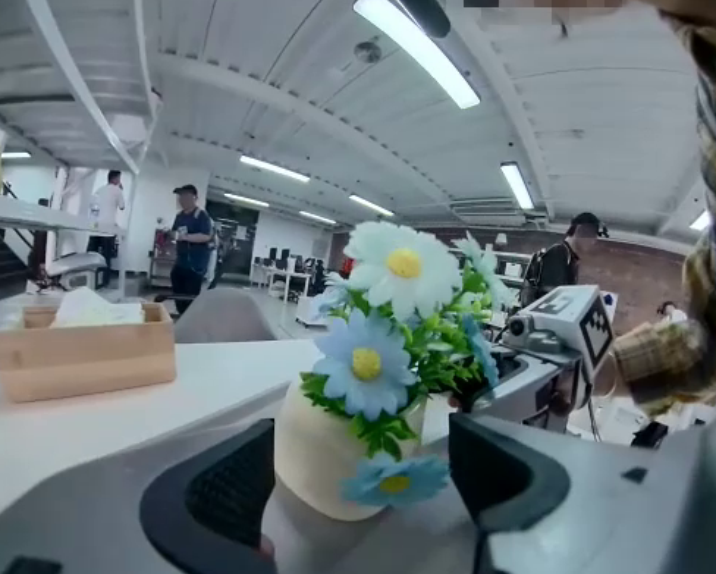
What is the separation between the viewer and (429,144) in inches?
123.86

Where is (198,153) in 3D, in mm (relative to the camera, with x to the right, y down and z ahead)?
(-3421, -2987, 3902)

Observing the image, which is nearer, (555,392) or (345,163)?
(555,392)

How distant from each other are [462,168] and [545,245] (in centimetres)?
212.9

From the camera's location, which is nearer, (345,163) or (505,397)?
(505,397)

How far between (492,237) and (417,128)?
108.29 inches

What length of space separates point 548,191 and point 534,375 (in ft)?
14.036

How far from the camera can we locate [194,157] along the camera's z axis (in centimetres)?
406.4

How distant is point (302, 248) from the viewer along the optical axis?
16.905 ft

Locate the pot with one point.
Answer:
(319, 466)

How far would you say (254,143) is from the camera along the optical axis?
12.013 feet

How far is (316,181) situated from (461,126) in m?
3.332

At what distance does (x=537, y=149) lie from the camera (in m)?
2.158

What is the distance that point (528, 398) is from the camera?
0.134m

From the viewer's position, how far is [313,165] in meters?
4.354

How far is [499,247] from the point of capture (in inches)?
161.16

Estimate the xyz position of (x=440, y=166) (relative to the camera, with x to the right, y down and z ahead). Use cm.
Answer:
(147.2, -219.3, 366.0)

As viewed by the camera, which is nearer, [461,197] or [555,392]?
[555,392]
